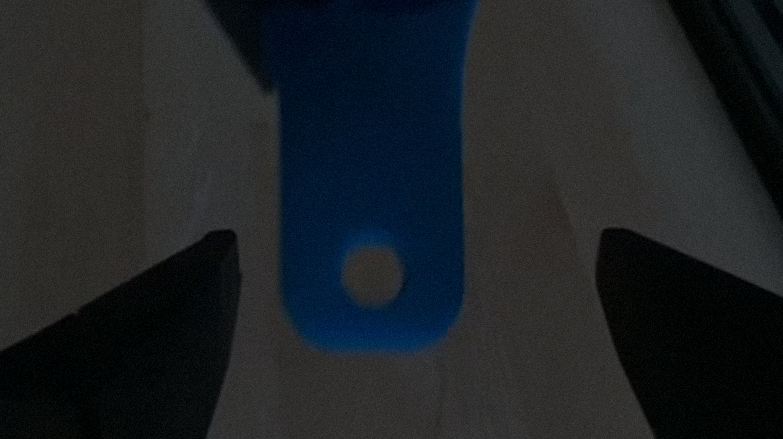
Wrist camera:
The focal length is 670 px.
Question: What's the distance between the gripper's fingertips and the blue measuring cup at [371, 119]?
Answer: approximately 34 mm

